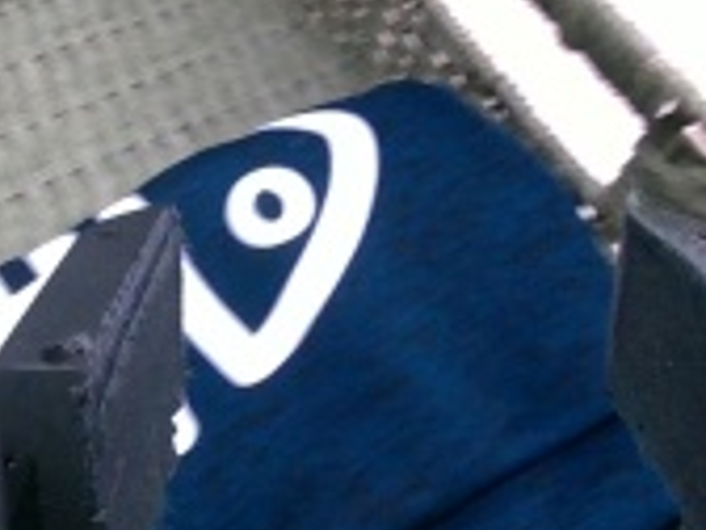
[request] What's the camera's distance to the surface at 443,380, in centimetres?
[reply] 20.8
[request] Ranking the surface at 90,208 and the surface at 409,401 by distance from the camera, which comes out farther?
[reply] surface at 90,208
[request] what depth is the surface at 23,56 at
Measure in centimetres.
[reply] 31.7
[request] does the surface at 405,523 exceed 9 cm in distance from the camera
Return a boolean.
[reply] True
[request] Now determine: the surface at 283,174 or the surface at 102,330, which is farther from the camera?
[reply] surface at 283,174
